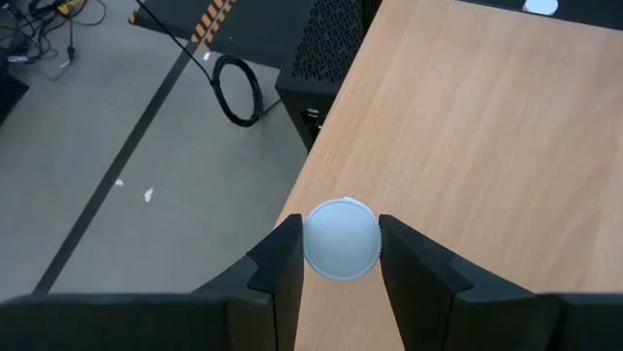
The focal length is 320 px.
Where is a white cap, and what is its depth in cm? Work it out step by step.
Pixel: (341, 228)
Edge pixels: (342, 198), (342, 280)
Size in the image = 280 - 198 = 82 px
Physical size ≈ 2.6 cm
Distance = focal length × physical size / size in the image = 320 × 2.6 / 82 = 10.1 cm
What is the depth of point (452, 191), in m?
0.169
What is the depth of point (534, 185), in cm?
16.2
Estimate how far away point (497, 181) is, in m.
0.166
